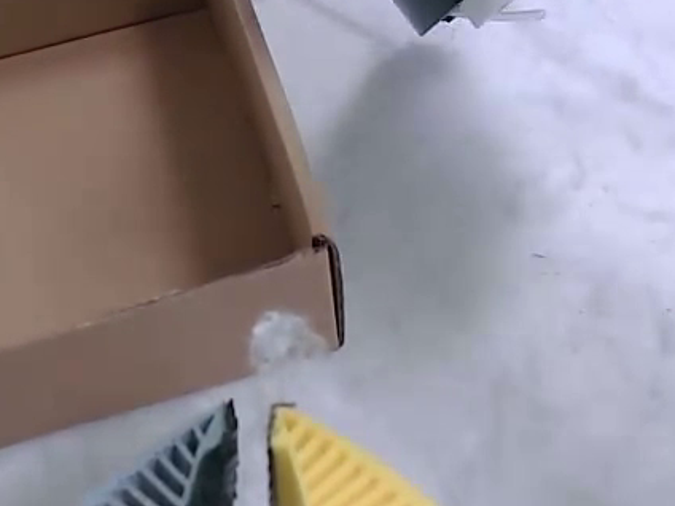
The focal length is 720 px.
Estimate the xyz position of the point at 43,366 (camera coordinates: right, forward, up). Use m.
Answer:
(-0.069, 0.164, -0.027)

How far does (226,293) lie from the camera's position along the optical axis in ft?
0.529

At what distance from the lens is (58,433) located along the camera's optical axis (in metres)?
0.200

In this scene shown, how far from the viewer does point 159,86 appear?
0.887 ft

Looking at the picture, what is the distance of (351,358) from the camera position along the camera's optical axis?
0.213 m

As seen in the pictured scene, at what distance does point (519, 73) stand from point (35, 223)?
0.586 feet

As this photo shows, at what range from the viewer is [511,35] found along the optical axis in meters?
0.276

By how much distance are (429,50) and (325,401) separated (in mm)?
140

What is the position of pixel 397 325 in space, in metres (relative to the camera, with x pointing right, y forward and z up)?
(0.018, 0.219, -0.022)

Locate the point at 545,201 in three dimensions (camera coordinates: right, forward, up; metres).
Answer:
(0.067, 0.241, 0.017)

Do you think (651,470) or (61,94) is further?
(61,94)

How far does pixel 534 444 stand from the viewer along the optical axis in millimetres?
198

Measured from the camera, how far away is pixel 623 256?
230 mm

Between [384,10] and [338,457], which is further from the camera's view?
[384,10]

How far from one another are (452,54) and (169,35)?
0.359ft

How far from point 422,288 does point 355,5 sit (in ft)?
0.402

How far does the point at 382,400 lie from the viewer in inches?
8.08

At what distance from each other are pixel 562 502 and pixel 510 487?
0.013 meters

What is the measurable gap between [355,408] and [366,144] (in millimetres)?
96

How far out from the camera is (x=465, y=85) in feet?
0.868

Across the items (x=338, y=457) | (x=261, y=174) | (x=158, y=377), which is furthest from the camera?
(x=261, y=174)

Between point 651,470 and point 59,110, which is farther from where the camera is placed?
point 59,110

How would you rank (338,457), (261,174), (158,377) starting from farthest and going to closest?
(261,174)
(158,377)
(338,457)
